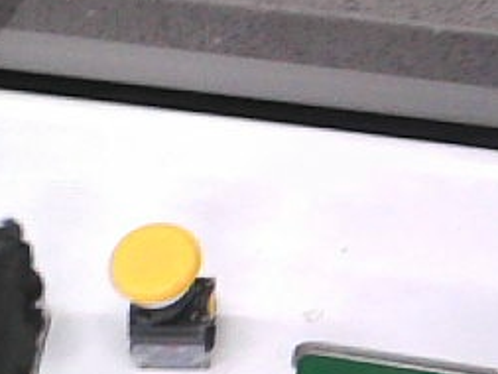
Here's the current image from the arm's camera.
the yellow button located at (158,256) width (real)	4 cm
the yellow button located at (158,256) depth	41 cm
